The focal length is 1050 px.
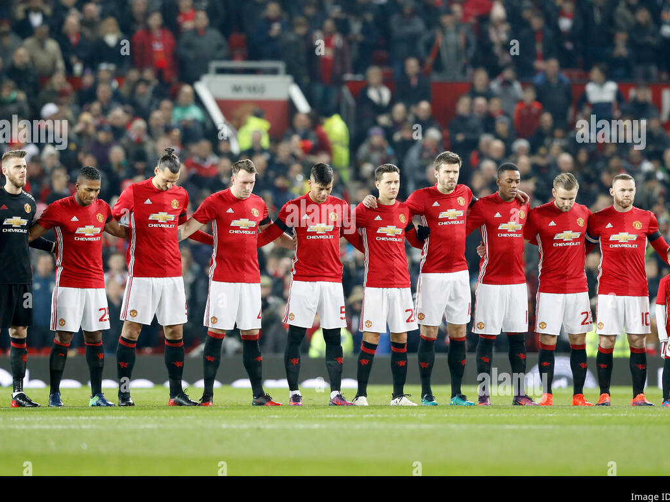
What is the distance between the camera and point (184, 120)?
743 inches

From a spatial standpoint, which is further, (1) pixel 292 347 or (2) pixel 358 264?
(2) pixel 358 264

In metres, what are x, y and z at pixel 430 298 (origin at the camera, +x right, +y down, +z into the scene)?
(1.02, 0.51, 11.24)

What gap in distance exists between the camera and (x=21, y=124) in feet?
58.2

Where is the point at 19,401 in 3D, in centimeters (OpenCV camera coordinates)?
(-326, 156, 1080)

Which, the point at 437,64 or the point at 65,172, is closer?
the point at 65,172

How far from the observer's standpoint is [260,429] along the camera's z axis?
8482 millimetres

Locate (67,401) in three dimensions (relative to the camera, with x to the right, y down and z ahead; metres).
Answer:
(-3.03, 1.71, 11.82)

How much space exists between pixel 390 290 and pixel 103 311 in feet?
9.83

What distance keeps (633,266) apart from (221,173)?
330 inches

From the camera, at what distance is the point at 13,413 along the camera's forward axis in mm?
9855

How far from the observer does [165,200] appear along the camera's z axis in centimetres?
1098

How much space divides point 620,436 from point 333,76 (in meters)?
14.1

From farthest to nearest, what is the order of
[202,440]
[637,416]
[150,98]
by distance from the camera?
[150,98] > [637,416] > [202,440]

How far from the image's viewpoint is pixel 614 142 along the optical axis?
20303 millimetres

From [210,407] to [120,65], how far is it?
1155 cm

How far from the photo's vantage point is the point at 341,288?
1108cm

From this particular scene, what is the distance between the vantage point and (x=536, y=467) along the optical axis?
23.3ft

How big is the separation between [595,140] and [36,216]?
12.2 meters

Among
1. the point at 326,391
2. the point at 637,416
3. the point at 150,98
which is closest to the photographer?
the point at 637,416

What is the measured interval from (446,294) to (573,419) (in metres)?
2.24

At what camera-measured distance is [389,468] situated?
7081mm
